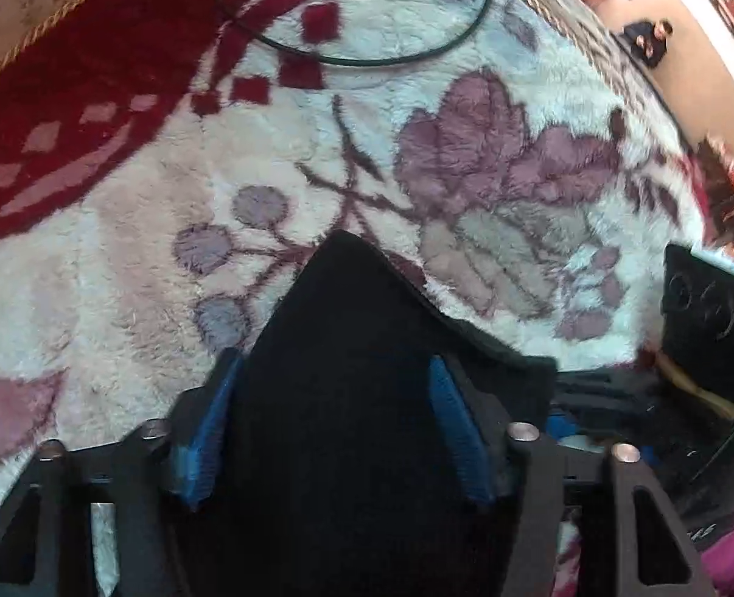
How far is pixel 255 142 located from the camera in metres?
0.169

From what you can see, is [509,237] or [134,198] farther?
[509,237]

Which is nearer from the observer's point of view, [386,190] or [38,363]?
[38,363]

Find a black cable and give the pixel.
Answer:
(390, 62)

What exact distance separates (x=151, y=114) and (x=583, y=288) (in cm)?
25.9

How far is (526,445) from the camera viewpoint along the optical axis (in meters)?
0.075

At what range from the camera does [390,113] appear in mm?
183

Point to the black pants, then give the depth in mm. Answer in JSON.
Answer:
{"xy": [366, 333], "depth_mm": 128}

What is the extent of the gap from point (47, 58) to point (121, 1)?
0.058 meters

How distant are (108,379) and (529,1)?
0.294 meters

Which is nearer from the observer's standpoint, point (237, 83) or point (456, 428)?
point (456, 428)

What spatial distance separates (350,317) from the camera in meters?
0.129

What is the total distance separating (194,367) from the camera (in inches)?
4.41

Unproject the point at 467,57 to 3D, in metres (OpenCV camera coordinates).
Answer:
(0.058, -0.130, 0.169)

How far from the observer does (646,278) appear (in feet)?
0.618

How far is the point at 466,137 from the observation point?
182 mm

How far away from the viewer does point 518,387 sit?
13.8cm

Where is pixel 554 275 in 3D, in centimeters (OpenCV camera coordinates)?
(10.9, -1.1, 19.8)

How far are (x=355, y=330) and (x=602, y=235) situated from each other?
0.163 meters
